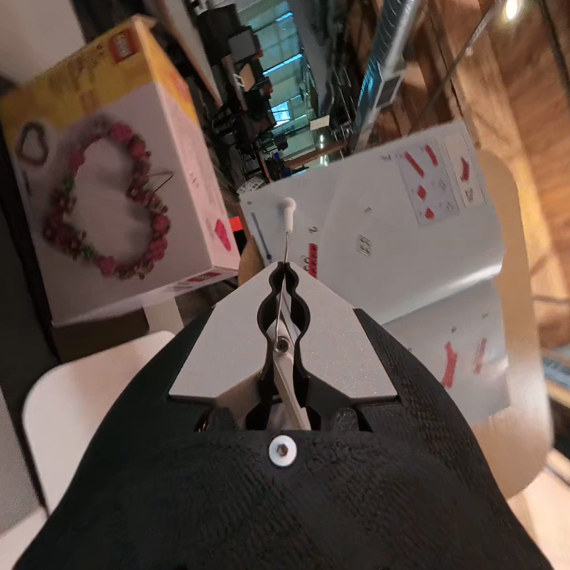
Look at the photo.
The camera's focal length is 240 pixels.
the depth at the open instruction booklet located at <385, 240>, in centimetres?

17.0 centimetres

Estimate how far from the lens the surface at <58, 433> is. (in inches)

6.4 inches

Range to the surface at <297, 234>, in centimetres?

15.9 centimetres

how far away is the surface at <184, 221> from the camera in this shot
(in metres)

0.164 metres

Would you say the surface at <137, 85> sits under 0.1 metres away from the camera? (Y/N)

N

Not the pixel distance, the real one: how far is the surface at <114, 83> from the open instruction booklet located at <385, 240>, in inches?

8.9 inches

